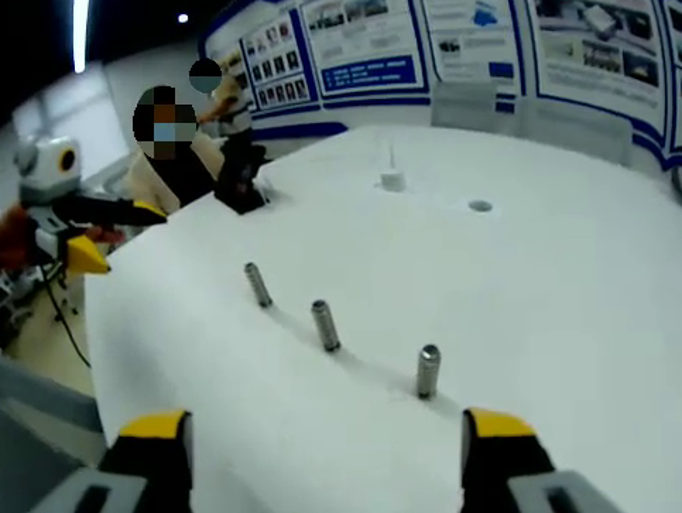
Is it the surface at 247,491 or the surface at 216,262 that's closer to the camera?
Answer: the surface at 247,491
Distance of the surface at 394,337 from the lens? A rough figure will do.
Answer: 11 inches
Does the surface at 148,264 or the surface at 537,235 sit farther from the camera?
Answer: the surface at 148,264
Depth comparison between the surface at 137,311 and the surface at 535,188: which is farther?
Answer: the surface at 535,188
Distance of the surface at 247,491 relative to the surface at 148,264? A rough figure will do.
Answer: 19 inches
